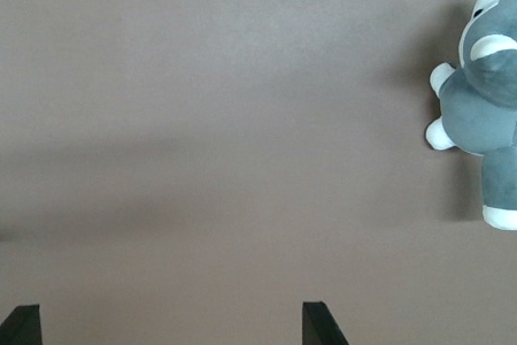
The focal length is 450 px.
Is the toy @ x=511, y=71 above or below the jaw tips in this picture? above
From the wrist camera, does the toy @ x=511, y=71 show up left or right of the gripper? right
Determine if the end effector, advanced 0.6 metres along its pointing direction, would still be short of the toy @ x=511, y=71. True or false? false
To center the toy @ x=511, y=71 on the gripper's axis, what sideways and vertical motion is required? right: 0.318 metres, up: 0.104 metres
